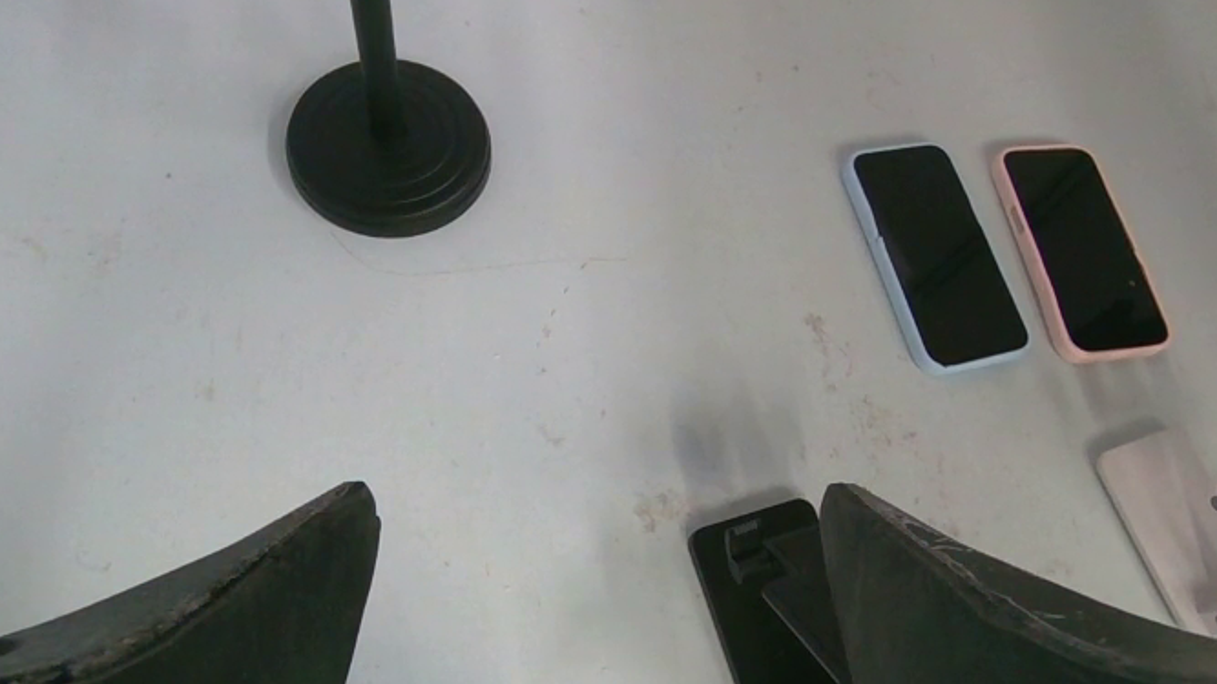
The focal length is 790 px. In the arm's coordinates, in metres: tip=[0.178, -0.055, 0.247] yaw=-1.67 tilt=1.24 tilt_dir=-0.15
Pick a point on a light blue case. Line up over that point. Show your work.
Light blue case: pixel (929, 365)
Where the gripper would land: (525, 618)
Offset right in the picture ≈ 0.227 m
Offset up in the picture ≈ 0.142 m
Picture right, in the arm's axes = (cos(yaw), sin(yaw)) = (cos(-1.67), sin(-1.67)) = (-0.099, -0.995)
Picture up, in the arm's axes = (-sin(yaw), cos(yaw)) = (0.995, -0.099)
Move = offset right · picture right + offset up · picture up = 0.227 · (-0.099, -0.995) + 0.142 · (0.995, -0.099) = (0.119, -0.240) m
New position = tip + move = (0.178, -0.055) + (0.119, -0.240) = (0.297, -0.295) m
Distance to move = √(0.119² + (-0.240)²) = 0.268 m
Lined up already (within 0.02 m)? 0.268 ≥ 0.02, so no
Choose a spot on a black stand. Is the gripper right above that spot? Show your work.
Black stand: pixel (385, 128)
Where the gripper would land: (525, 618)
Offset right in the picture ≈ -0.085 m
Offset up in the picture ≈ 0.254 m
Picture right, in the arm's axes = (cos(yaw), sin(yaw)) = (cos(-1.67), sin(-1.67)) = (-0.099, -0.995)
Picture up, in the arm's axes = (-sin(yaw), cos(yaw)) = (0.995, -0.099)
Move = offset right · picture right + offset up · picture up = -0.085 · (-0.099, -0.995) + 0.254 · (0.995, -0.099) = (0.261, 0.059) m
New position = tip + move = (0.178, -0.055) + (0.261, 0.059) = (0.439, 0.004) m
Distance to move = √(0.261² + 0.059²) = 0.268 m
Lined up (within 0.02 m)? 0.268 ≥ 0.02, so no
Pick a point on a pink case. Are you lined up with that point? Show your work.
Pink case: pixel (1073, 352)
Where the gripper would land: (525, 618)
Offset right in the picture ≈ 0.321 m
Offset up in the picture ≈ 0.155 m
Picture right, in the arm's axes = (cos(yaw), sin(yaw)) = (cos(-1.67), sin(-1.67)) = (-0.099, -0.995)
Picture up, in the arm's axes = (-sin(yaw), cos(yaw)) = (0.995, -0.099)
Move = offset right · picture right + offset up · picture up = 0.321 · (-0.099, -0.995) + 0.155 · (0.995, -0.099) = (0.122, -0.335) m
New position = tip + move = (0.178, -0.055) + (0.122, -0.335) = (0.300, -0.390) m
Distance to move = √(0.122² + (-0.335)²) = 0.357 m
Lined up (within 0.02 m)? 0.357 ≥ 0.02, so no
